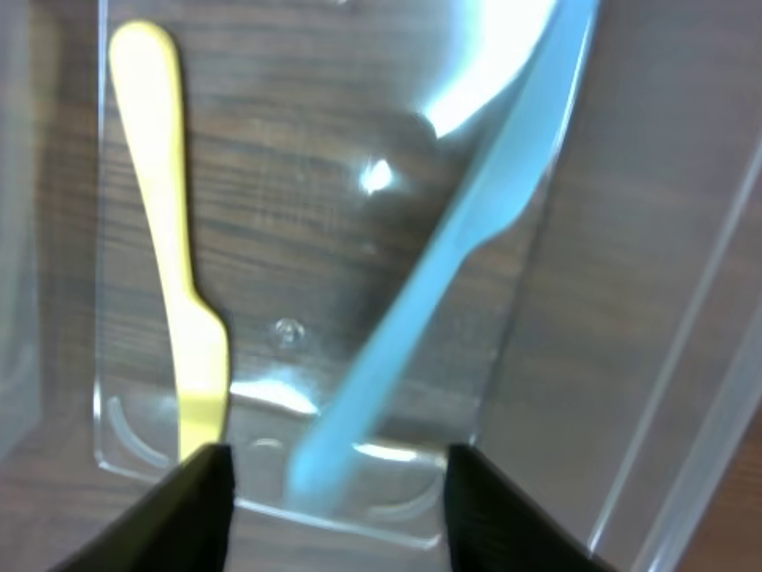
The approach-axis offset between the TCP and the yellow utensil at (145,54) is 11.3 cm.
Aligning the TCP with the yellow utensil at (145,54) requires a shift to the left.
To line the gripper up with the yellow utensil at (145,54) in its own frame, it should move 6.1 cm to the left and 7.0 cm up.
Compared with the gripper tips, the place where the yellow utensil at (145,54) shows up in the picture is higher.
